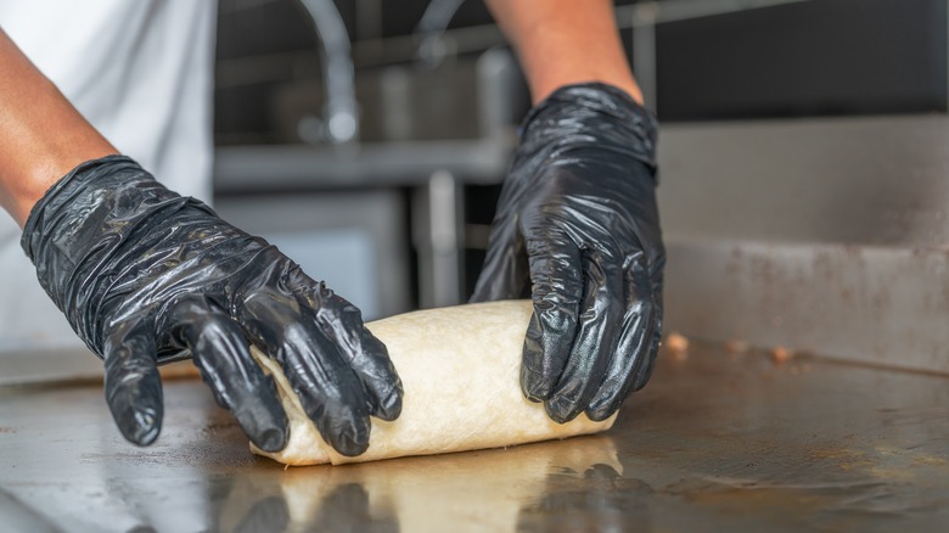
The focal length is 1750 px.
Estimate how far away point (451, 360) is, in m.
0.85
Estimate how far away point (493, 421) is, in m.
0.84
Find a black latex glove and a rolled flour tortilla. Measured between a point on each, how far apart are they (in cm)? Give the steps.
Black latex glove: at (201, 309), depth ~ 77.7 cm
Rolled flour tortilla: at (441, 388), depth ~ 84.2 cm
Gap across the image ~ 11.2 cm
Depth gap = 84.2 - 77.7 = 6.5 cm
Distance = sqrt(gap across the image**2 + depth gap**2) = sqrt(11.2**2 + 6.5**2) = 12.9 cm
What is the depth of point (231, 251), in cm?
82.0
